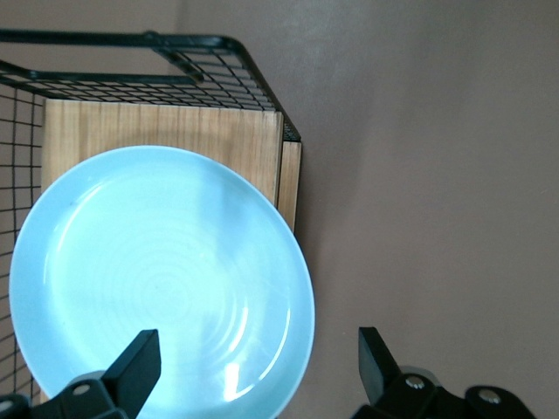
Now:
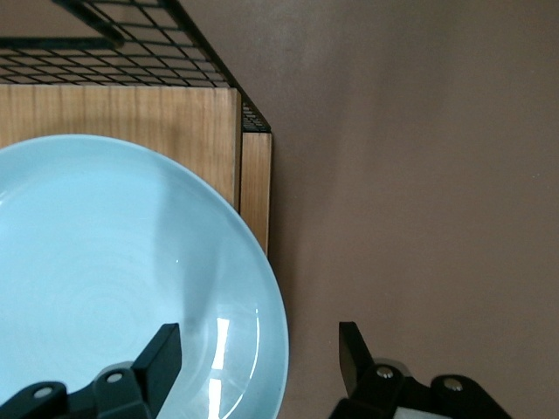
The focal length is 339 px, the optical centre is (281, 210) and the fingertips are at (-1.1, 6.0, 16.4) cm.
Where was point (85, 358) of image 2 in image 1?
[146, 323]
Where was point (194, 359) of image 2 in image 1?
[235, 329]
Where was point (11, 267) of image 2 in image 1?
[93, 247]
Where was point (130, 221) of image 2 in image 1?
[189, 214]
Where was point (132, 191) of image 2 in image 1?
[193, 191]
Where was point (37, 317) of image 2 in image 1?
[110, 288]
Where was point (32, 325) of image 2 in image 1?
[106, 294]
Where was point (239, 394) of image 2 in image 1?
[270, 362]
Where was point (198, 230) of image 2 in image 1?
[244, 224]
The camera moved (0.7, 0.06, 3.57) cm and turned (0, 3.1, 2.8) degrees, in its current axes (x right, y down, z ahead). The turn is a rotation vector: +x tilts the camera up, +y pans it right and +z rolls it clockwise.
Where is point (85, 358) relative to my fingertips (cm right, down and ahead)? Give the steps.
Same point in image 1: (146, 323)
Lens distortion: small
Corrected for the turn = (146, 323) rotated by (0, -3.1, -2.8) degrees = (130, 333)
Parallax in x = 130 − 85 = 45 px
Pixels from centre = 130 − 281 = -151 px
Depth = (focal length × move right − pixels from centre × move ahead) / parallax = (339 × 0.7 − (-151) × 3.57) / 45 = (237.3 − (-539.07)) / 45 = 776.37 / 45 = 17.3 cm
Right of the camera ≈ -10.2 cm
Down from the camera ≈ 7.6 cm
From the fingertips = (right, down, depth) − fingertips = (-10.2, 7.6, 17.3) − (-1.1, 6.0, 16.4) = (-9.1, 1.6, 0.9) cm
Is that point where the fingertips would close? no
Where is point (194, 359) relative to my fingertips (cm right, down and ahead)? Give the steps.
Same point in image 1: (235, 329)
Lens distortion: small
Corrected for the turn = (235, 329) rotated by (0, -3.1, -2.8) degrees = (222, 333)
Parallax in x = 222 − 194 = 28 px
Pixels from centre = 222 − 281 = -59 px
Depth = (focal length × move right − pixels from centre × move ahead) / parallax = (339 × 0.7 − (-59) × 3.57) / 28 = (237.3 − (-210.63)) / 28 = 447.93 / 28 = 16.0 cm
Right of the camera = (x − centre x) × depth / focal length = (194 − 281) × 16.0 / 339 = -4.1 cm
Down from the camera = (y − centre y) × depth / focal length = (359 − 210) × 16.0 / 339 = 7.0 cm
From the fingertips = (right, down, depth) − fingertips = (-4.1, 7.0, 16.0) − (-1.1, 6.0, 16.4) = (-3.0, 1.0, -0.4) cm
Is that point where the fingertips would close? maybe
